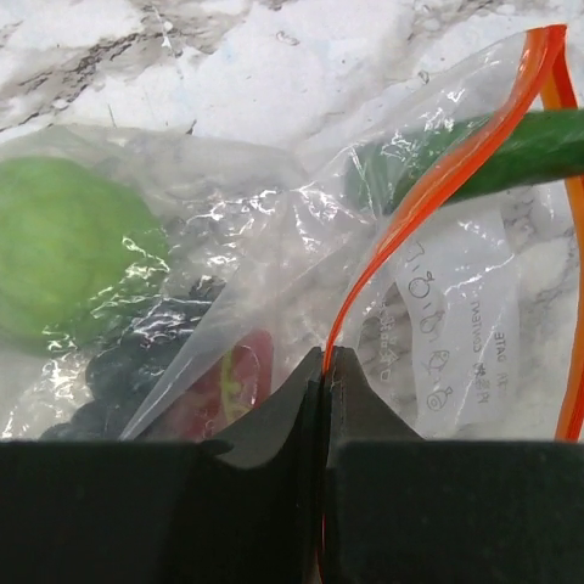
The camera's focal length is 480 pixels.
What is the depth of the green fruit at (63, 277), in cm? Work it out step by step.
True span ≈ 8.4 cm
Edges: (63, 159), (63, 351)
Span in pixels = 351 − 159 = 192 px
Depth = focal length × true span ÷ span in pixels = 480 × 8.4 ÷ 192 = 21.0 cm
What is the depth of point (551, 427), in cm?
26.0
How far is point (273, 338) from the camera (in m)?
0.23
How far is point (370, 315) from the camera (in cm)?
24.6
